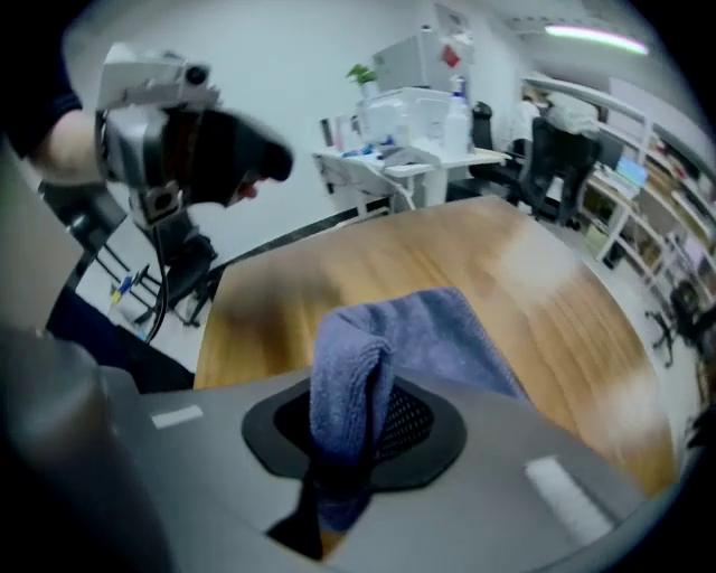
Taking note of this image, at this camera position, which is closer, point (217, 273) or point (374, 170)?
point (374, 170)

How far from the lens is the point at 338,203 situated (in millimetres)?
1539

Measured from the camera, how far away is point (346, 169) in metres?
1.264

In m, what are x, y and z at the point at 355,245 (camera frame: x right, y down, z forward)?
(-0.009, -0.051, 0.247)

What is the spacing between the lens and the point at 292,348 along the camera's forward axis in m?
0.155

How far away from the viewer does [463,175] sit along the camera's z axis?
1.413m

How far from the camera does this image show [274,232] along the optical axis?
57.66 inches

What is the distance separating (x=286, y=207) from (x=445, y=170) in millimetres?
1302

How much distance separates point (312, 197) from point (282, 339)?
5.020 feet

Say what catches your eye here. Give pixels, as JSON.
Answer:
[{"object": "cloth", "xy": [386, 341]}]

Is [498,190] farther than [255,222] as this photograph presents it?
No

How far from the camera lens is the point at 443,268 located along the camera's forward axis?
195mm

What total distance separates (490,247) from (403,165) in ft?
1.249

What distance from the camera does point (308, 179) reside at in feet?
4.237

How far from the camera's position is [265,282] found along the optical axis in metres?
0.222

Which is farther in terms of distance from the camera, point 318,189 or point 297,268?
point 318,189

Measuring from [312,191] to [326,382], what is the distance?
1606 millimetres

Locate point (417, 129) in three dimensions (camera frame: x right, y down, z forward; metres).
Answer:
(0.217, -0.576, 0.496)
